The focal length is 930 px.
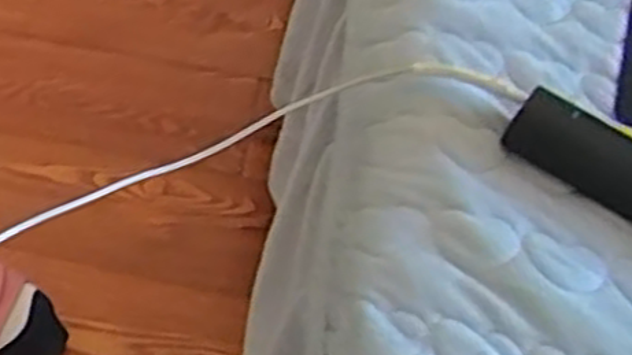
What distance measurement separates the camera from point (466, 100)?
536mm

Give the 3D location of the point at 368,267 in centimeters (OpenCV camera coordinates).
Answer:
(2.5, 4.6, 47.9)

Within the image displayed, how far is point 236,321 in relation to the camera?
910mm

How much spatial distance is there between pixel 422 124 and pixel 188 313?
0.462 metres

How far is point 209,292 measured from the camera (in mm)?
928

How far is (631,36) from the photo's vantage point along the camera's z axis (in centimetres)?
61.1

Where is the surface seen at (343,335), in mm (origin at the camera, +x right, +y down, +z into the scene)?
(12, 76, 452)

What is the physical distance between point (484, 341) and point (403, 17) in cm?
23.5

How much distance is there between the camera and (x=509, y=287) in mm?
469

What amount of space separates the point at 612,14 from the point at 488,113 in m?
0.129

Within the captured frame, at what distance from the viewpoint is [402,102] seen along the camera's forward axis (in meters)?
0.538

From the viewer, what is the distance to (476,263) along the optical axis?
1.559ft

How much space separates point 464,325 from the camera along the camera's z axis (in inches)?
17.70

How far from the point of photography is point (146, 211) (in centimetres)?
98.9

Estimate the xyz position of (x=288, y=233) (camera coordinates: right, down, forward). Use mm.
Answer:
(-21, 41, 679)

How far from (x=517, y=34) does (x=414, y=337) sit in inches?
8.70

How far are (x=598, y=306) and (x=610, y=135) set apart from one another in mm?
94
